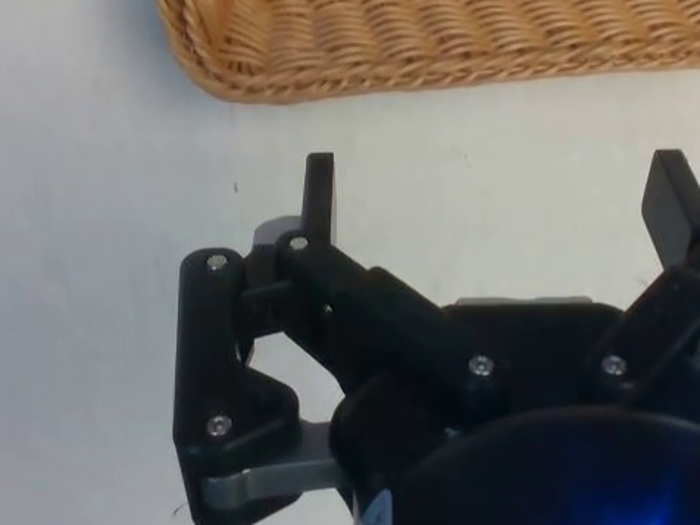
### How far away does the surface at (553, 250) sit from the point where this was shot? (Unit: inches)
20.8 in

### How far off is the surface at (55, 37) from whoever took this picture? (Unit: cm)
43.3 cm

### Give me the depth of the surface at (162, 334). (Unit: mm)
529 mm

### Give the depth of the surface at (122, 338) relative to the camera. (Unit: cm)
52.8 cm

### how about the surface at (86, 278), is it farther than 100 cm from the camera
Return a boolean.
false

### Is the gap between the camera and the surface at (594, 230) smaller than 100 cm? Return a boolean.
true

